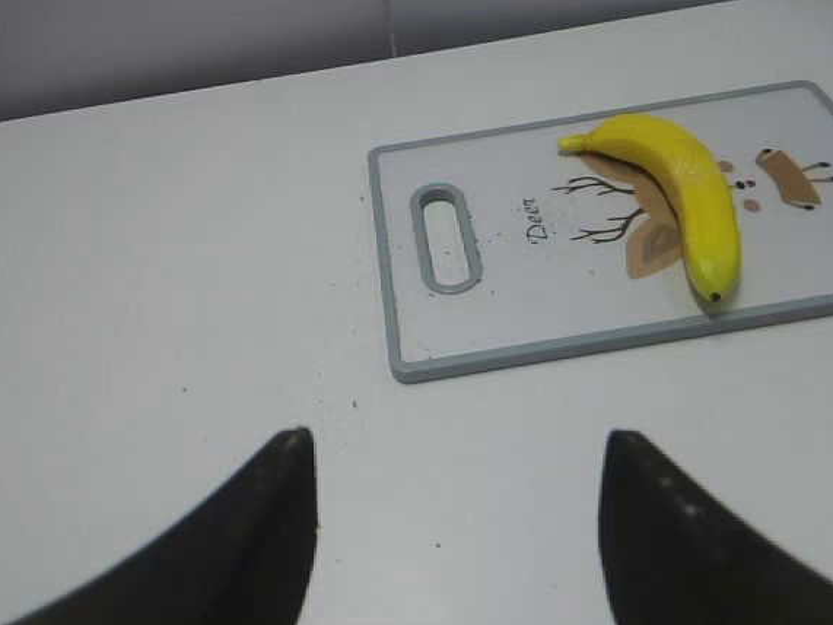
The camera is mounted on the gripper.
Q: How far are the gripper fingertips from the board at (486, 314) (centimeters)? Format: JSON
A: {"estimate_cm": 31.8}
